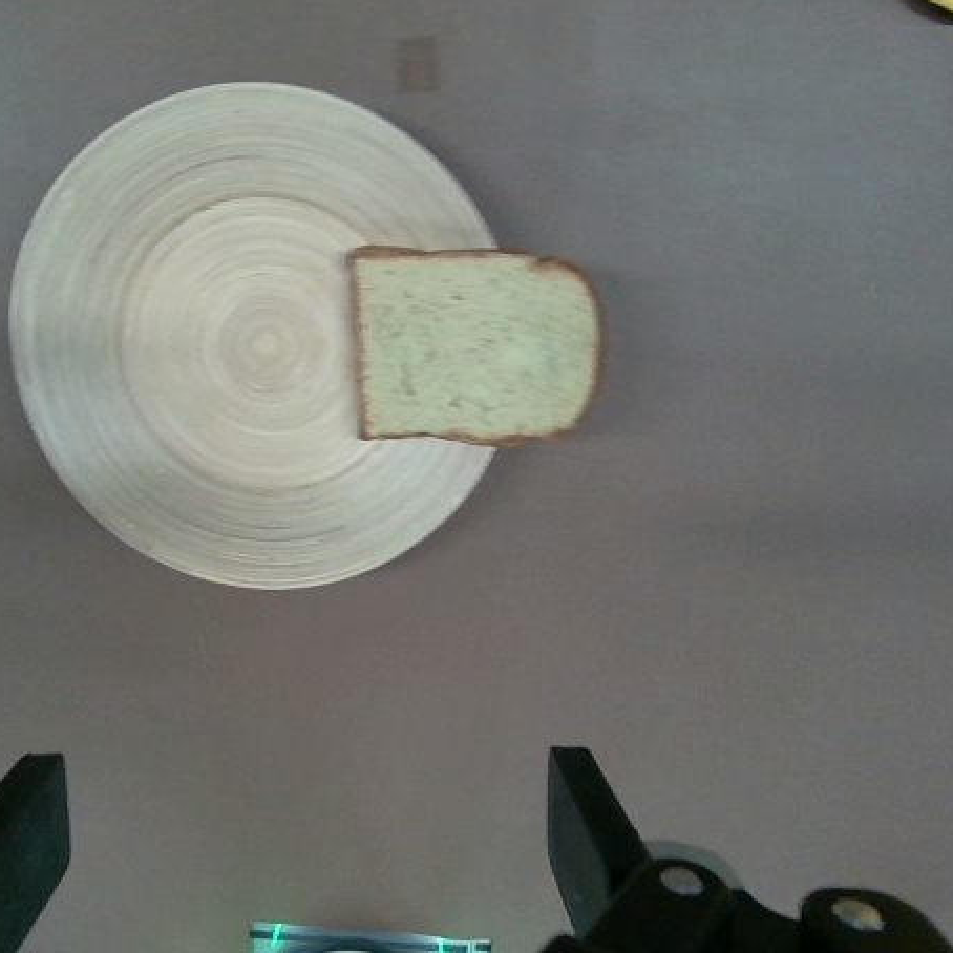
> From the camera's perspective, if the gripper moves sideways to knock the bread at (475, 339) aside, is the gripper side farthest from the bread at (475, 339) its right or left?
left
> Is the bread at (475, 339) in the direction the gripper goes when it moves right in the camera image?
yes
